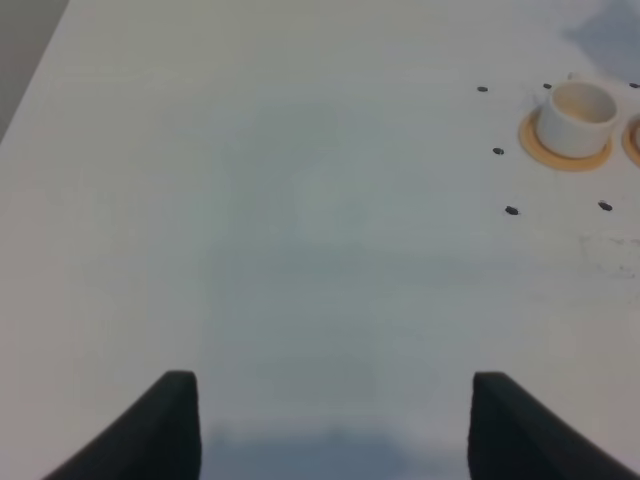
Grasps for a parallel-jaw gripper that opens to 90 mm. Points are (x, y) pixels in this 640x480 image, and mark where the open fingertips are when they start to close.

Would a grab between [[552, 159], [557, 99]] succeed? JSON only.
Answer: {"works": true}

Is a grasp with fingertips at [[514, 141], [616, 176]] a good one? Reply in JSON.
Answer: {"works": false, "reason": "slips"}

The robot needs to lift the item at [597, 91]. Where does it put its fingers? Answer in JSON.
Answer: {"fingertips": [[523, 116], [622, 146]]}

